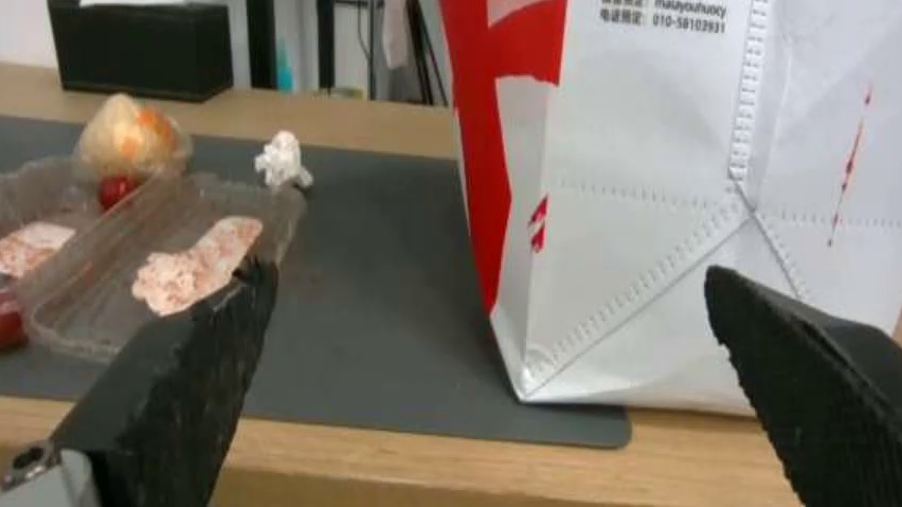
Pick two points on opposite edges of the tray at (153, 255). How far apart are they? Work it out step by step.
Actual size: about 19.1 cm
Endpoints: (27, 329), (267, 190)
Size in pixels = sqrt((267 - 27)^2 + (329 - 190)^2) = 277 px
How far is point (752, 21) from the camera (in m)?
0.222
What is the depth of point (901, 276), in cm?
26.0
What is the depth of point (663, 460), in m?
0.266
